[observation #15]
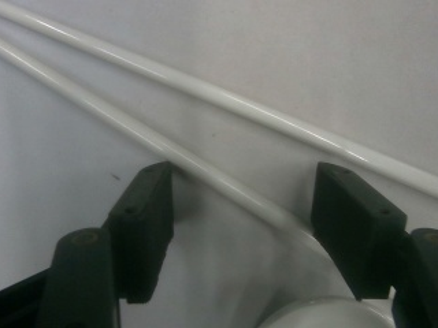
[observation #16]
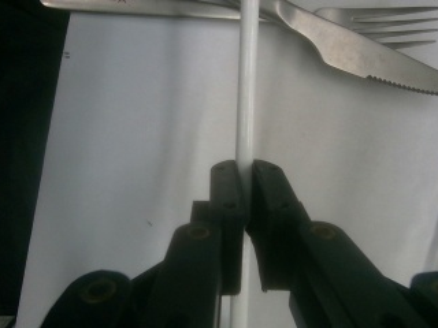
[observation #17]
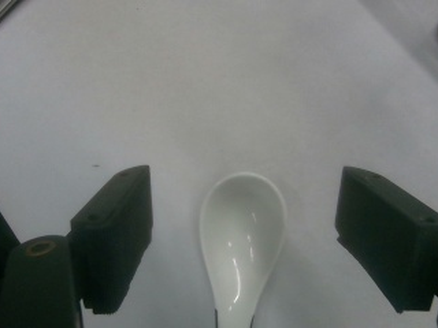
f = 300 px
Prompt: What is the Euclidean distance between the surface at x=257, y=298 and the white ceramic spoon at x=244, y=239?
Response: 3.1 cm

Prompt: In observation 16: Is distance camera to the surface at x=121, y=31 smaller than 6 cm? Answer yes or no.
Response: no

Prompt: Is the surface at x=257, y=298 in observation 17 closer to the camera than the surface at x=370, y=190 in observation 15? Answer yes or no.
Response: no

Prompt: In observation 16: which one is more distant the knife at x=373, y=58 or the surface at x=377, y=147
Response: the surface at x=377, y=147

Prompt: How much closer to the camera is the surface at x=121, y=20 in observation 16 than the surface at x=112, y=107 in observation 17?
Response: 2.8 cm

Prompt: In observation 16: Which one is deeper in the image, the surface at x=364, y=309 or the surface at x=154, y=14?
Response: the surface at x=154, y=14

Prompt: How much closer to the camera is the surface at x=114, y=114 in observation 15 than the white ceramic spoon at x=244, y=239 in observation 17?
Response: 5.5 cm

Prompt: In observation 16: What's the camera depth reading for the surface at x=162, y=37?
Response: 14.7 cm

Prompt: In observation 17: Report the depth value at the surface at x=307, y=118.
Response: 17.1 cm

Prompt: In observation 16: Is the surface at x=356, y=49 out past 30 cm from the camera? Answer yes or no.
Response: no

